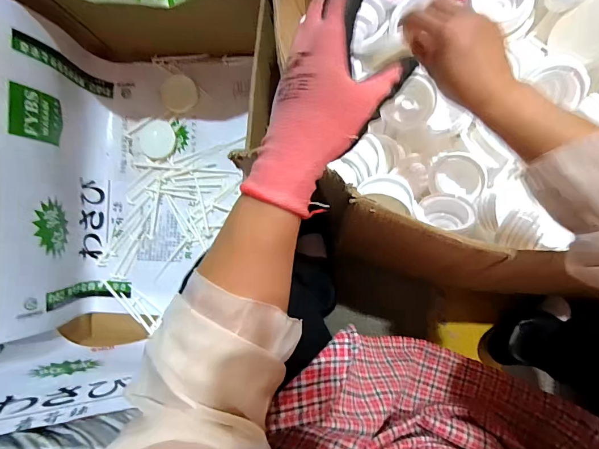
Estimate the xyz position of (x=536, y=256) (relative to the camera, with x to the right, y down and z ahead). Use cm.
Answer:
(24.5, 3.3, 36.1)

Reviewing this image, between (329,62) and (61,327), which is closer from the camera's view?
(329,62)

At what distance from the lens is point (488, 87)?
315 millimetres

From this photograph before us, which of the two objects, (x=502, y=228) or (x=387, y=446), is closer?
(x=387, y=446)

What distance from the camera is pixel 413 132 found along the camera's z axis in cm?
50.5

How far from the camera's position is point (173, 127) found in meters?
0.802

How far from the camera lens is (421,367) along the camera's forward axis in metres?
0.475

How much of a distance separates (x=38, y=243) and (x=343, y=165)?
0.570 m

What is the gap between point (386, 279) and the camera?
79.7 cm

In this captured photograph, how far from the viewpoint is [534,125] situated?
0.297 meters

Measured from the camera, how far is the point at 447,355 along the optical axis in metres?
0.464

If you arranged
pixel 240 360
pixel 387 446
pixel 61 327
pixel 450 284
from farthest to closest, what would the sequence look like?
pixel 61 327
pixel 450 284
pixel 387 446
pixel 240 360

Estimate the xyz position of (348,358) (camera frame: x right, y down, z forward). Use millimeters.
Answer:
(52, 141, 370)

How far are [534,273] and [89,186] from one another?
84.6 cm

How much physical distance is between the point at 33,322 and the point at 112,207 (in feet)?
0.936

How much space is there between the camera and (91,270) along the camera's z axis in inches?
31.56

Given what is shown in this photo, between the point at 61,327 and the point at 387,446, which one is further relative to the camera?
the point at 61,327

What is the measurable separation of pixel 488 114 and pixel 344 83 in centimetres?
16.9

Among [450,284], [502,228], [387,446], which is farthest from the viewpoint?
[450,284]

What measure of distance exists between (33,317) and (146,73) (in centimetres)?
55.8

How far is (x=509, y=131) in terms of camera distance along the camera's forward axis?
1.024 feet

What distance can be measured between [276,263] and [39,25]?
2.367 feet

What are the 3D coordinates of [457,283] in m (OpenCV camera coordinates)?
(0.208, 0.078, 0.462)
